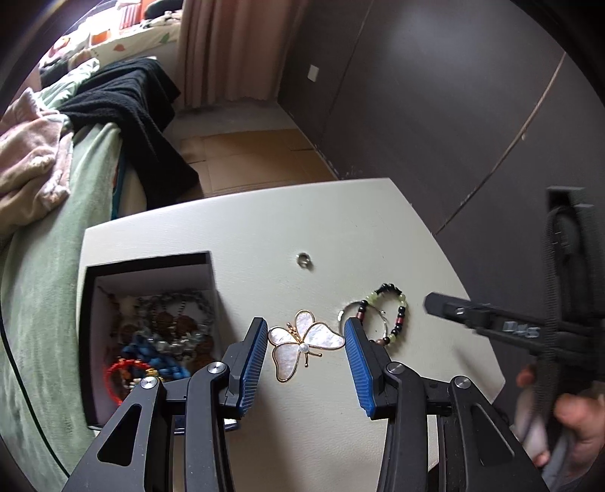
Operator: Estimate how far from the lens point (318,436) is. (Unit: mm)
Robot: Estimated at 146 millimeters.
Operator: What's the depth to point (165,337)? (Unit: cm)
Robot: 13.9 centimeters or so.
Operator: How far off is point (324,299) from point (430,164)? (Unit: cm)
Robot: Just about 60.4 centimeters.
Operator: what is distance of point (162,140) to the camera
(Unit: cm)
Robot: About 52.3 centimeters from the camera.
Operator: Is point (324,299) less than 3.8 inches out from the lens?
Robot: nope
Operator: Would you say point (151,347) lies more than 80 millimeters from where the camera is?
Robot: yep
